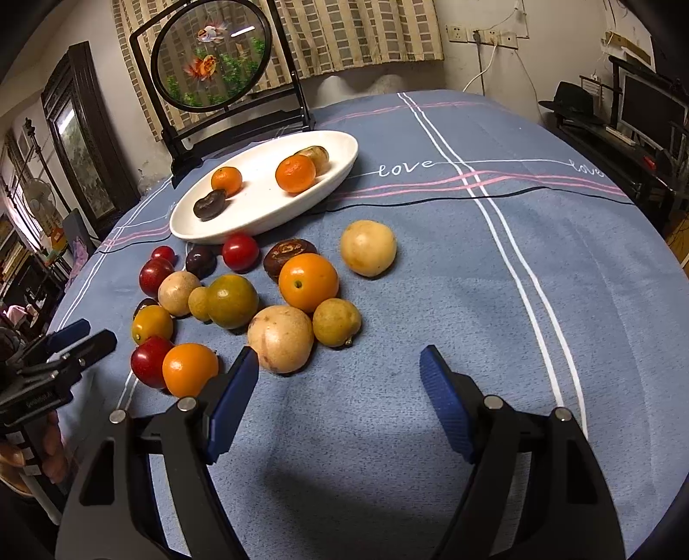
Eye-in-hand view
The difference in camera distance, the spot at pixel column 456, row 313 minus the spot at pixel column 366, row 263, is -24mm.
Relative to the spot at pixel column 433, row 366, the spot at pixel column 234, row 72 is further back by 302mm.
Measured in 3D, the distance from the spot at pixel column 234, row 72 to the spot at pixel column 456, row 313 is 612mm.
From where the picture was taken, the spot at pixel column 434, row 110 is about 395mm away.
